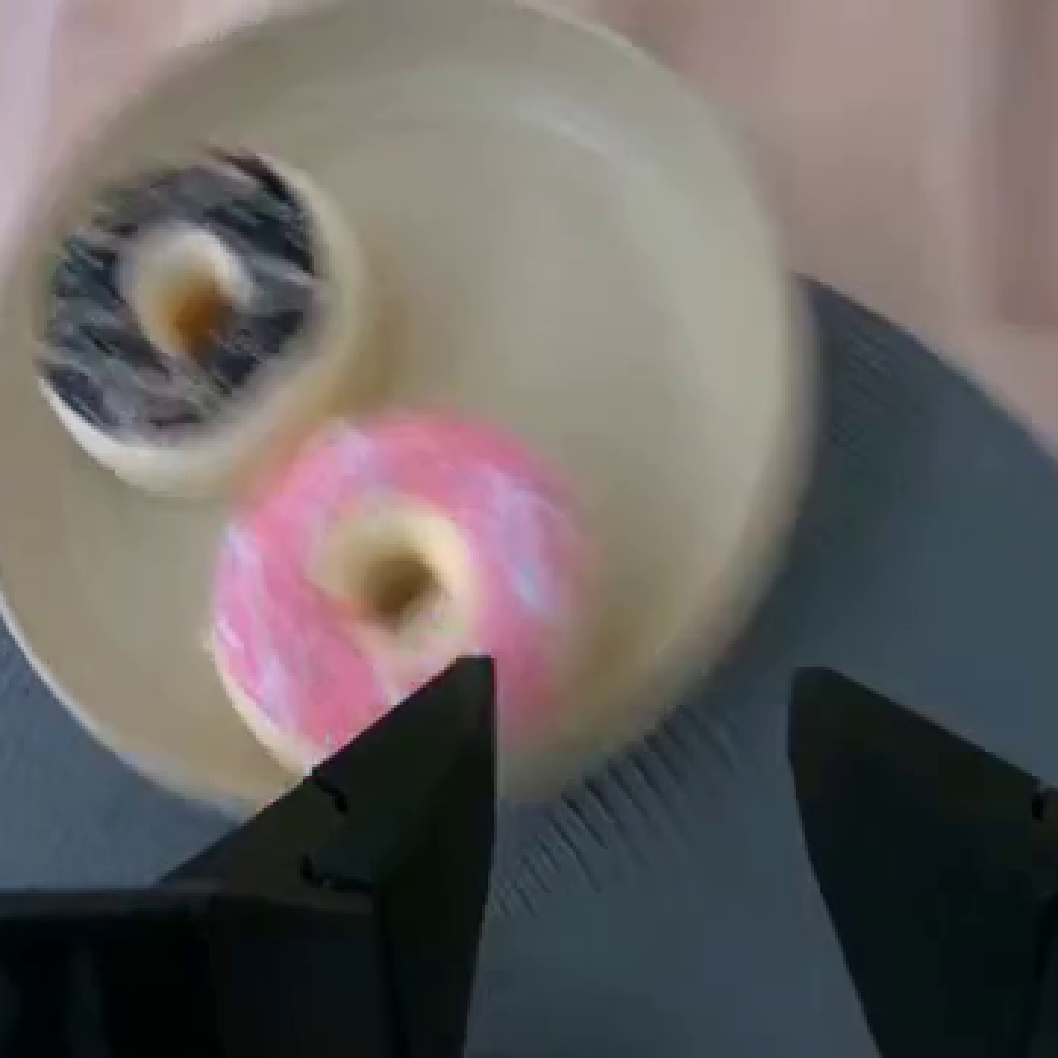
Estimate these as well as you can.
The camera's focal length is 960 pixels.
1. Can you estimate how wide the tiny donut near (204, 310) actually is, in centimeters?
8.0 centimeters
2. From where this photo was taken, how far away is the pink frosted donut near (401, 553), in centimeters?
20.2 centimeters
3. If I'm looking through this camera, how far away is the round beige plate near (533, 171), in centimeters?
23.9 centimeters
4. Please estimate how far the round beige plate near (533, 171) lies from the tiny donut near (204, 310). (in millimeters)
87 millimeters
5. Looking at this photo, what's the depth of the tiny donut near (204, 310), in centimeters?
22.3 centimeters
